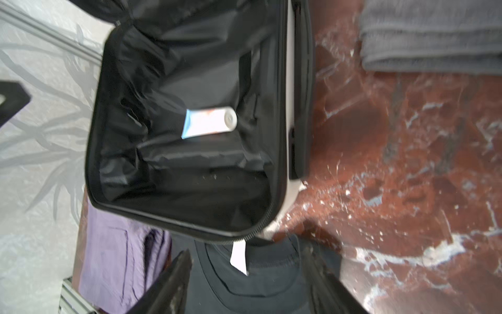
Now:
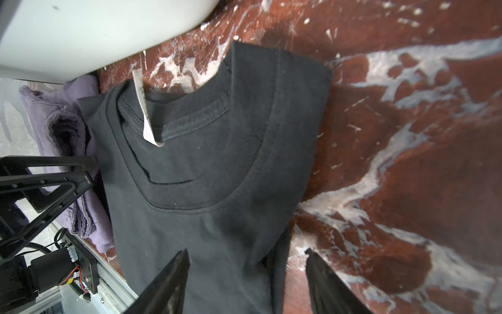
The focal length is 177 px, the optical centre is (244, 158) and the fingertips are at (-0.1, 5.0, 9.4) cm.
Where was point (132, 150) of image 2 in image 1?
[211, 264]
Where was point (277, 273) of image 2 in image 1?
out of view
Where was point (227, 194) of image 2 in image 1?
[291, 312]
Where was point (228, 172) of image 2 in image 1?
[292, 299]
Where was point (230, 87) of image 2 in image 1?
[295, 256]
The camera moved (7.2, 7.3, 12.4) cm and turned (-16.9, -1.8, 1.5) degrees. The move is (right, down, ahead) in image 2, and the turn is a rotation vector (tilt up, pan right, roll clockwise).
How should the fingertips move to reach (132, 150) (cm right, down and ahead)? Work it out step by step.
Match in image 1: (211, 264)
Lens distortion: small
With the camera's turn undone = (211, 264) rotated by (16.9, 1.8, -1.5) degrees = (222, 202)
Disparity in x = 222 − 132 = 90 px
Pixels from centre = 222 − 244 = -22 px
Depth = (focal length × move right − pixels from centre × move ahead) / disparity = (177 × 7.2 − (-22) × 12.4) / 90 = (1274.4 − (-272.8)) / 90 = 1547.2 / 90 = 17.2 cm
Right of the camera = (x − centre x) × depth / focal length = (132 − 244) × 17.2 / 177 = -10.9 cm
Down from the camera = (y − centre y) × depth / focal length = (150 − 158) × 17.2 / 177 = -0.8 cm
Offset = (right, down, depth) − fingertips = (-10.9, -0.8, 17.2) − (-0.1, 5.0, 9.4) = (-10.8, -5.8, 7.8) cm
Between the fingers? no
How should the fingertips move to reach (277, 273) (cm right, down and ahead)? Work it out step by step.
Match in image 1: out of view, so can't triangulate
Estimated depth ≈ 11.4 cm
Right of the camera ≈ 2.1 cm
Down from the camera ≈ 7.0 cm
Offset = (right, down, depth) − fingertips = (2.1, 7.0, 11.4) − (-0.1, 5.0, 9.4) = (2.2, 2.0, 2.0) cm
Between the fingers? no
